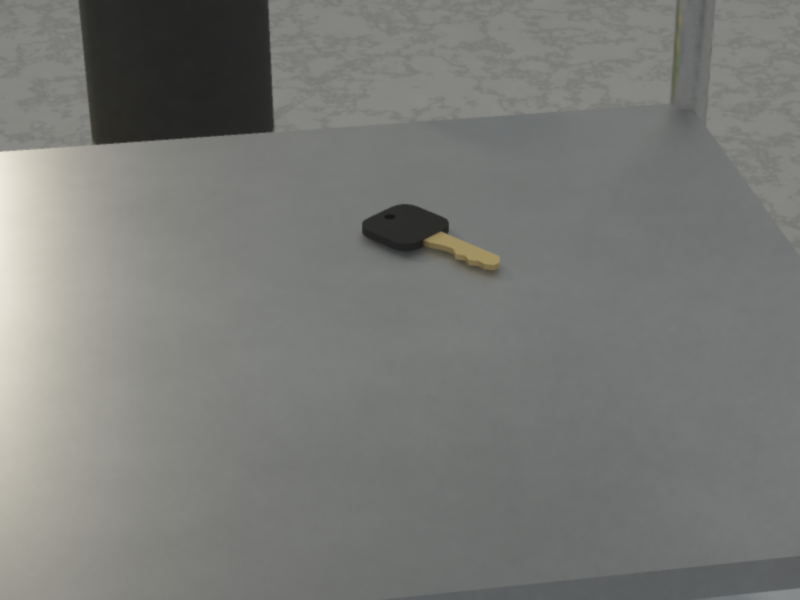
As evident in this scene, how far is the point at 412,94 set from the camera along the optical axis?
3325 mm

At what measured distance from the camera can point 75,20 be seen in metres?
3.655

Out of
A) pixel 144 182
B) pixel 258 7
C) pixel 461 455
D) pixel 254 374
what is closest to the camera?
pixel 461 455

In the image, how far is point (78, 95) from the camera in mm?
3336

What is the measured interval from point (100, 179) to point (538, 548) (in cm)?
26.9

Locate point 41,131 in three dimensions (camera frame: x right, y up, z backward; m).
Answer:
(-0.603, 0.283, -3.203)

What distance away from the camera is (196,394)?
0.568m

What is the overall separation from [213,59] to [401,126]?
0.158 meters

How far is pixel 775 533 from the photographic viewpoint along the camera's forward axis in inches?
19.87

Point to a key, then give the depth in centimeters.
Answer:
(423,232), 65.2 centimeters

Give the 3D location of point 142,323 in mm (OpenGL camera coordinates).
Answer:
(-82, -7, -605)

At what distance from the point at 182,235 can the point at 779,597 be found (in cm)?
34.5

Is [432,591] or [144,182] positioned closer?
[432,591]

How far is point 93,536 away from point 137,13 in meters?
0.393

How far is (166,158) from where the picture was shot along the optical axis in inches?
28.09

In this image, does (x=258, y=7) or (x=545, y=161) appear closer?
(x=545, y=161)

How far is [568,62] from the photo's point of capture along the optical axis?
344.6 cm

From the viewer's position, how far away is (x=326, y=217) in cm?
66.9
